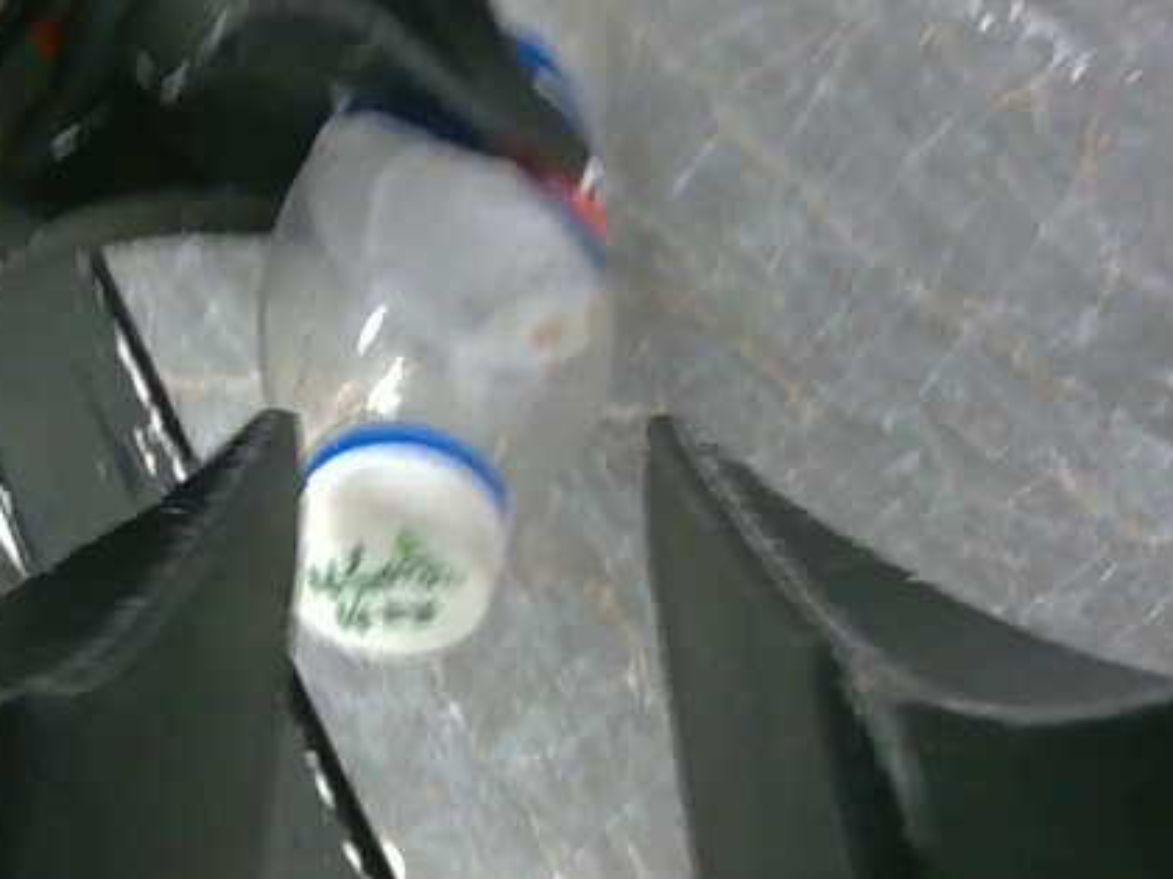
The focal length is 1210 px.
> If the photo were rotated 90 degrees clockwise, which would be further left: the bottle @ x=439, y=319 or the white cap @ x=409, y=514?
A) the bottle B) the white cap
B) the white cap
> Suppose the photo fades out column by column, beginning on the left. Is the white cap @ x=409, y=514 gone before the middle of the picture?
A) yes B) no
A) yes
